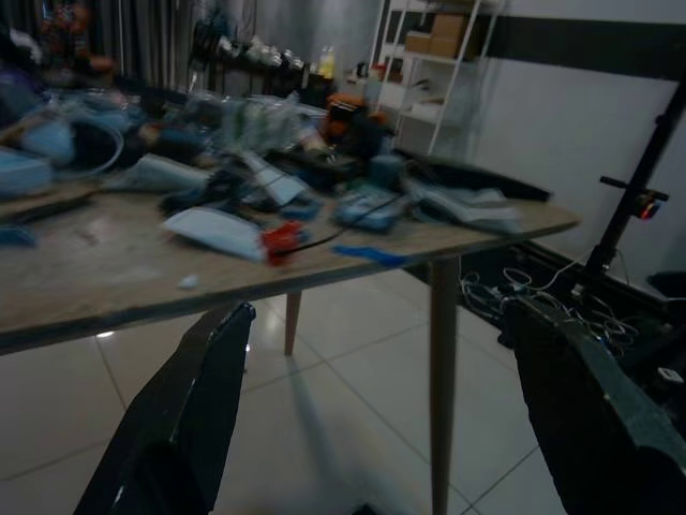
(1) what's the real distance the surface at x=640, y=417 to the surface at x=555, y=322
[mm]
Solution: 24
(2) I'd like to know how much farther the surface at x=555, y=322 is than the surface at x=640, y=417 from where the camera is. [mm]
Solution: 21
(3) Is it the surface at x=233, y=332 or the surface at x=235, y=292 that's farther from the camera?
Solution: surface at x=235, y=292
